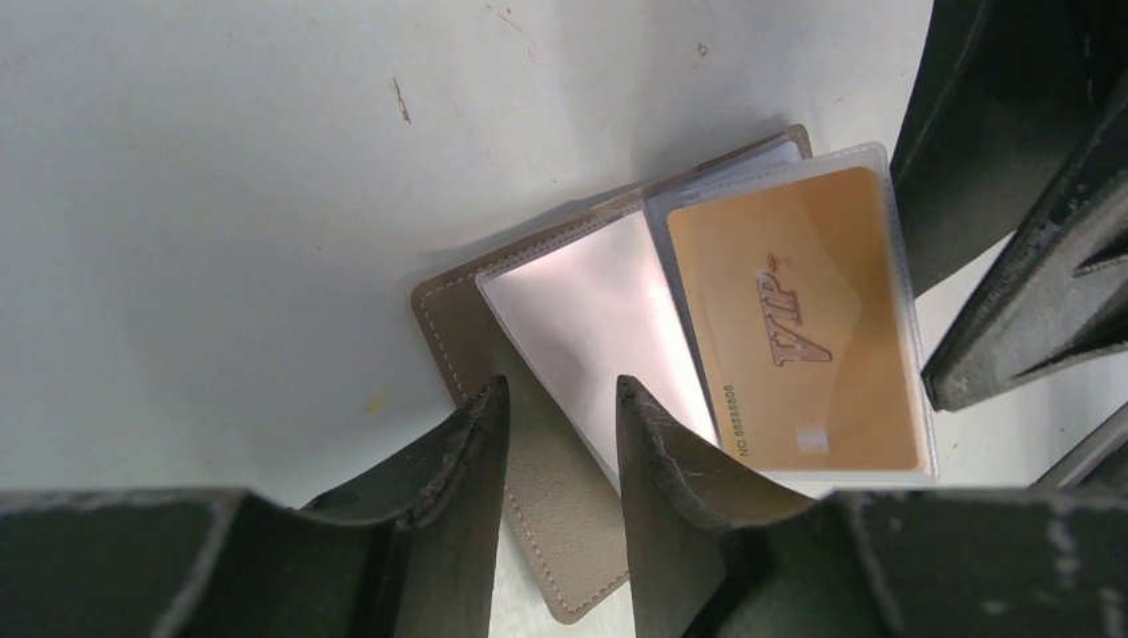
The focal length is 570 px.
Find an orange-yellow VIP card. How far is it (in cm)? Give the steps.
Pixel: (781, 249)
Edge pixels: (702, 361), (897, 316)
Apparent size = √((897 − 702)² + (361 − 316)²) = 200 px
Real size ≈ 5.4 cm
Depth = focal length × real size / apparent size = 570 × 5.4 / 200 = 15.4 cm
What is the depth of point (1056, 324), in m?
0.117
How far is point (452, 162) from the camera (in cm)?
14.7
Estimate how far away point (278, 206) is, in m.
0.127
